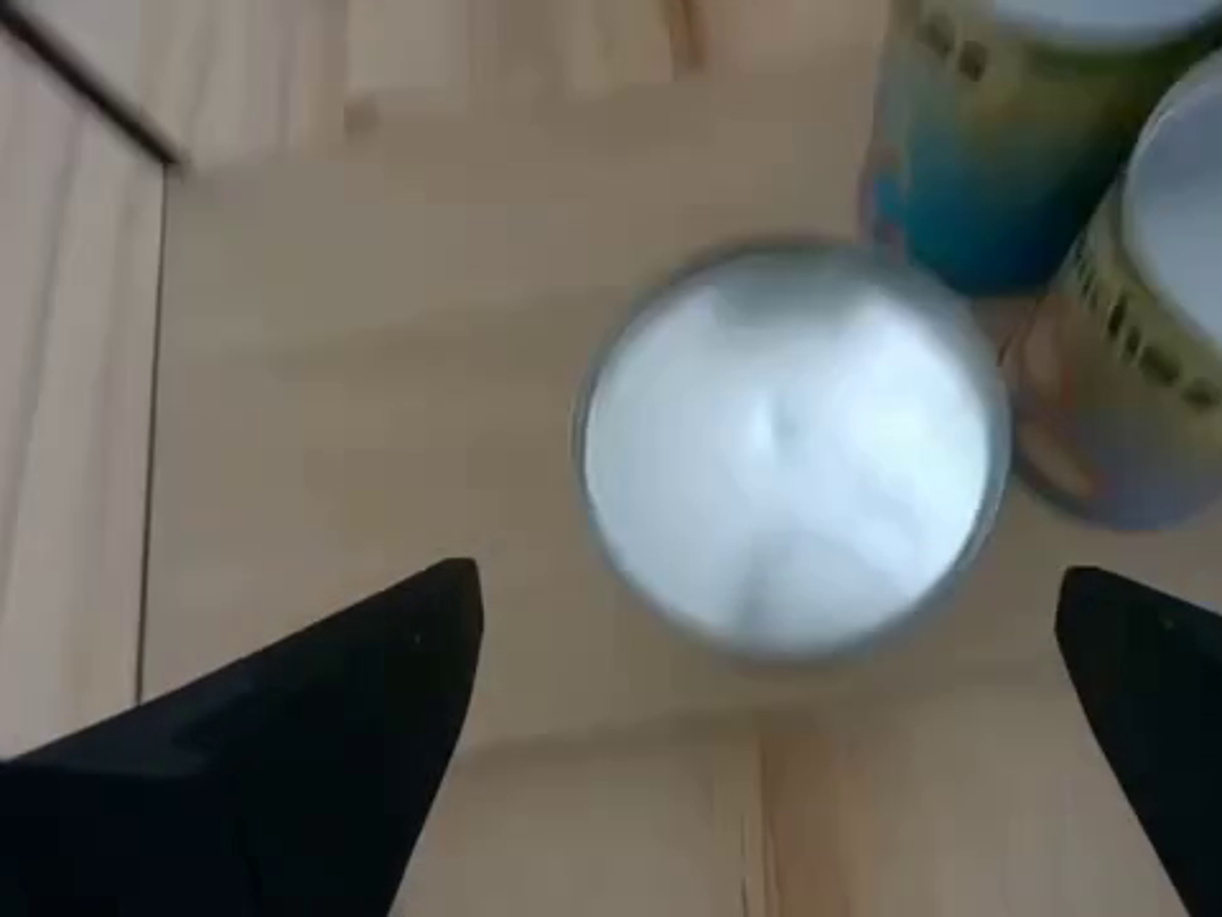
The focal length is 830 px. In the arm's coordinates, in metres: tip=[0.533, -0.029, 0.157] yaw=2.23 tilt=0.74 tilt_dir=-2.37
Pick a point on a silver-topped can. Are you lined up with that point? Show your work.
Silver-topped can: pixel (785, 447)
Where the gripper would land, going straight down: (794, 632)
Error right in the image ≈ 0.001 m
Error up in the image ≈ 0.029 m
Image right, in the arm's axes = (cos(yaw), sin(yaw)) = (cos(2.23), sin(2.23)) = (-0.612, 0.790)
Image up, in the arm's axes = (-sin(yaw), cos(yaw)) = (-0.790, -0.612)
Move = error right × image right + error up × image up = 0.001 × (-0.612, 0.790) + 0.029 × (-0.790, -0.612) = (-0.024, -0.017) m
Goal = tip + move = (0.533, -0.029) + (-0.024, -0.017) = (0.509, -0.046) m
Length of the move = √((-0.024)² + (-0.017)²) = 0.029 m
Lined up (within 0.02 m)? 0.029 ≥ 0.02, so no
